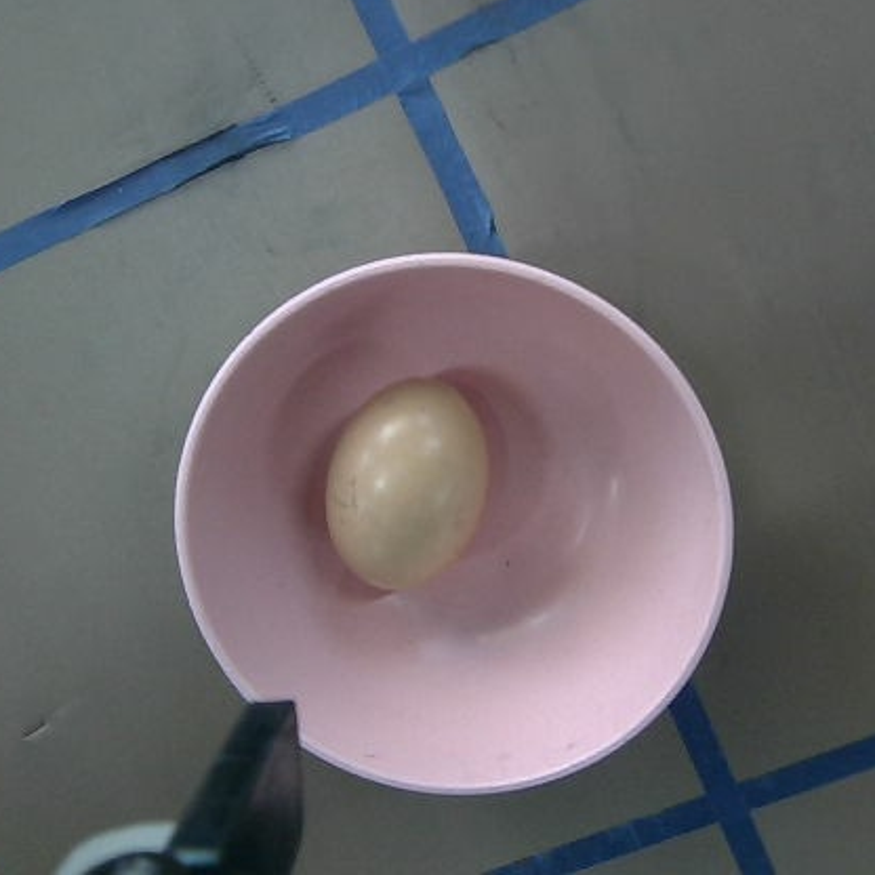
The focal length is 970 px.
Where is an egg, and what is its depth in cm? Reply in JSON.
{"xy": [409, 474], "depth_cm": 25.4}
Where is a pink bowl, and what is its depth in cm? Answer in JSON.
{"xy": [497, 676], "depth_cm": 26.9}
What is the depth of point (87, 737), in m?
0.309
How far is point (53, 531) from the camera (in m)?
0.300
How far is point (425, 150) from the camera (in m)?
0.277
